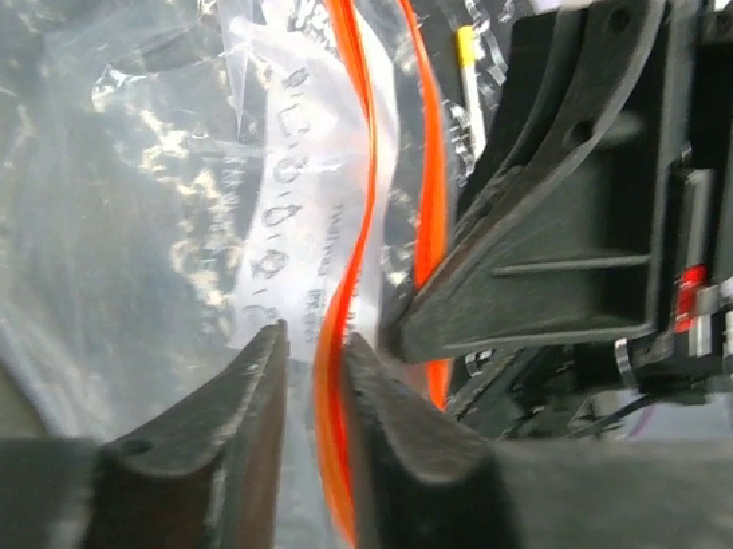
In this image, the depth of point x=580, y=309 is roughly 188 mm.
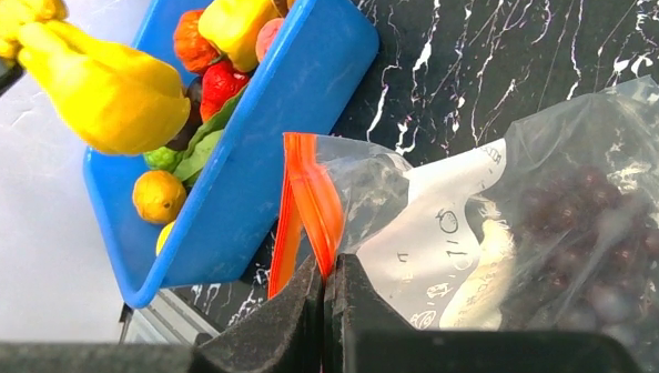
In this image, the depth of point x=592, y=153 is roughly 318 mm.
